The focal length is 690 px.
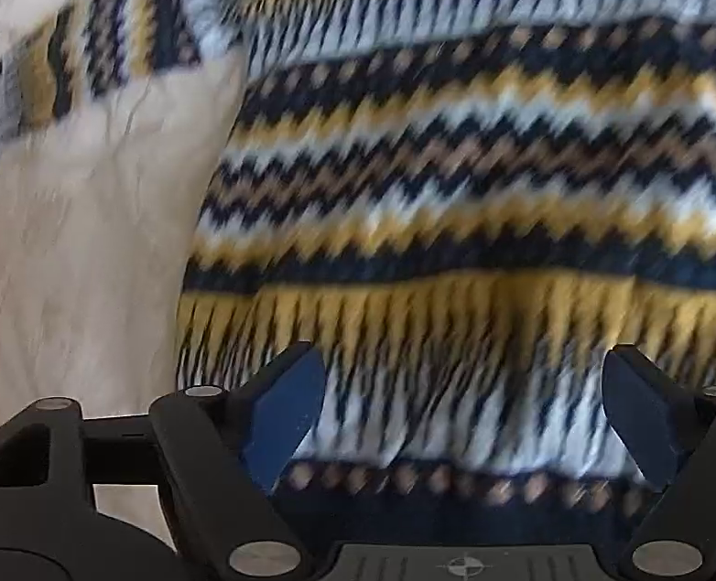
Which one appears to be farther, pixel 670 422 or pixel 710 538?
pixel 670 422

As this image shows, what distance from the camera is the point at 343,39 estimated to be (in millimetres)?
392

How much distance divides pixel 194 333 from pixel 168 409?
28.3 cm

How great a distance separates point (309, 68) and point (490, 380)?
21.8 centimetres

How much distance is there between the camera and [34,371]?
0.444 meters

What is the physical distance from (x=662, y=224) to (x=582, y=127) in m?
0.072

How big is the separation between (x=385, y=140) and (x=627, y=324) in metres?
0.163

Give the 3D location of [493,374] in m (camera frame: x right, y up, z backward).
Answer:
(0.059, -0.038, -0.300)

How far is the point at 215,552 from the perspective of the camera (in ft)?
0.227

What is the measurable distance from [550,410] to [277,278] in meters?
0.158

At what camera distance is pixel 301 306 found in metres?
0.355

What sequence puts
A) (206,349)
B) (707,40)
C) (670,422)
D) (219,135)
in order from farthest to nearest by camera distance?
(219,135)
(206,349)
(707,40)
(670,422)

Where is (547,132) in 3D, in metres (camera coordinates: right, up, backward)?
(0.094, 0.079, -0.326)

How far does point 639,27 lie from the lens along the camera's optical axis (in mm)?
307

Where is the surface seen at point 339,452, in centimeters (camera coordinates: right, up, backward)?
(-1.1, -7.9, -33.1)

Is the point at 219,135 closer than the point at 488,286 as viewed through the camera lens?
No

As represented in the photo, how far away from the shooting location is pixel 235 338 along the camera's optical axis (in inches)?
14.53

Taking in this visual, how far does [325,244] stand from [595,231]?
0.458ft

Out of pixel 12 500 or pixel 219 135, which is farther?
pixel 219 135

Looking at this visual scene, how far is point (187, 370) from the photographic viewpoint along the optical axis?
37.1 cm

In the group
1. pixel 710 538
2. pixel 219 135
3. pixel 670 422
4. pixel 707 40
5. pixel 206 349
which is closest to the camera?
pixel 710 538

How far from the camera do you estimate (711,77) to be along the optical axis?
0.940 feet

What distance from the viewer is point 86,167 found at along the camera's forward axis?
18.87 inches
